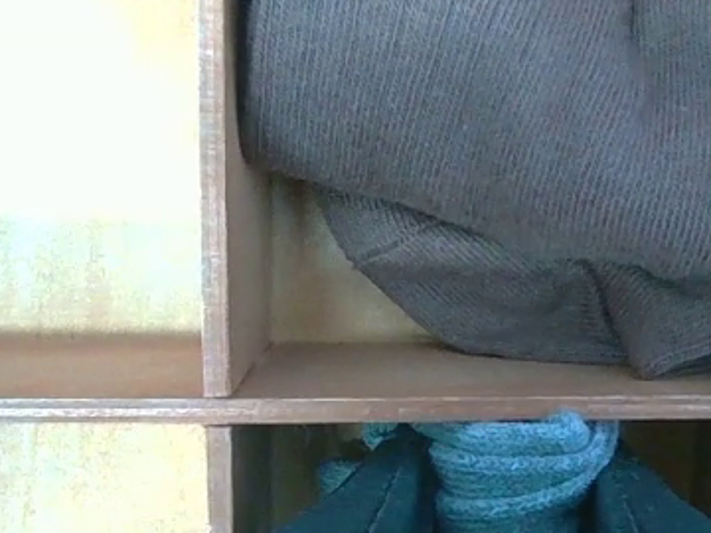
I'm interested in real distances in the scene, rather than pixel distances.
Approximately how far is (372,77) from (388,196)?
2.1 cm

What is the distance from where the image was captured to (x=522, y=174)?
0.113 meters

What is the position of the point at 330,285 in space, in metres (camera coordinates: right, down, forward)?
(-0.004, 0.003, 0.154)

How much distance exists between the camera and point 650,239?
0.110 metres

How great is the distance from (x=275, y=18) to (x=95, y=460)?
0.088 meters

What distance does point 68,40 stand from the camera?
0.502ft

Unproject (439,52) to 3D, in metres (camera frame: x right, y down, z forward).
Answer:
(0.011, -0.027, 0.110)

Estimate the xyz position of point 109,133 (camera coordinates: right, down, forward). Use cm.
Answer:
(-4.0, -2.2, 15.4)

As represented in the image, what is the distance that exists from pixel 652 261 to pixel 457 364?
0.116 ft

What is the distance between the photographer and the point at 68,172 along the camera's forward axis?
155mm

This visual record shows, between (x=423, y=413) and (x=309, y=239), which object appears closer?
(x=423, y=413)

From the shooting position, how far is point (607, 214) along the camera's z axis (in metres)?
0.110

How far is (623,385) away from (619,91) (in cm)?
4.1

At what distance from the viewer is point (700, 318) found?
0.117m

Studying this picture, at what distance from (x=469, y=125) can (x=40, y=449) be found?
0.097m

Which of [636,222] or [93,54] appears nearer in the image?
[636,222]

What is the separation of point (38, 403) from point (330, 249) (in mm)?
57

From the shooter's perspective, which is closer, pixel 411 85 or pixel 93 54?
pixel 411 85

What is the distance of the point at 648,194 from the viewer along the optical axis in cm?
10.6

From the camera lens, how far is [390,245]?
13.7 cm

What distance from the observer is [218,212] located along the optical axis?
111mm
